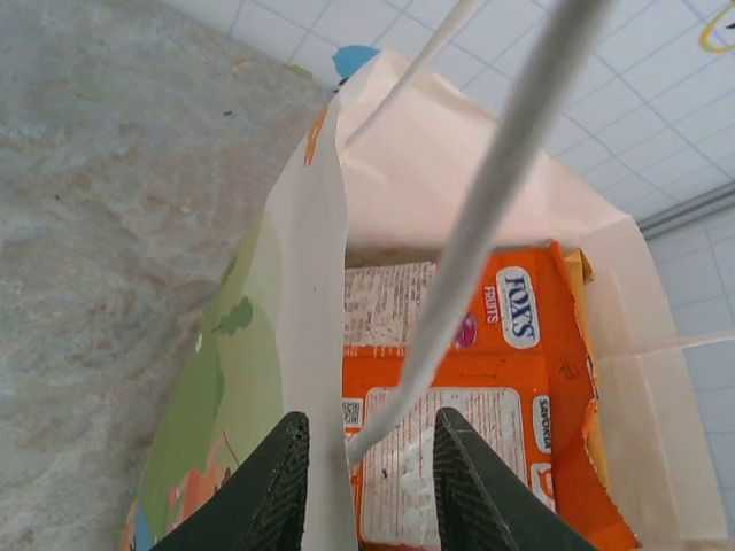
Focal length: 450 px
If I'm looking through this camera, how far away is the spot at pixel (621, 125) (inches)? About 24.3 in
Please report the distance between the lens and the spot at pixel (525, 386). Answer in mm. About 182 mm
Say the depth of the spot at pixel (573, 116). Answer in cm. About 60.2 cm
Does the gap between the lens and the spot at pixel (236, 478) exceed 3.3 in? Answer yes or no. No
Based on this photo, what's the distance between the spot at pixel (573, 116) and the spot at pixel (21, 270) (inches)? About 24.8 in
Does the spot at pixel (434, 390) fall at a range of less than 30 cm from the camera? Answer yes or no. Yes
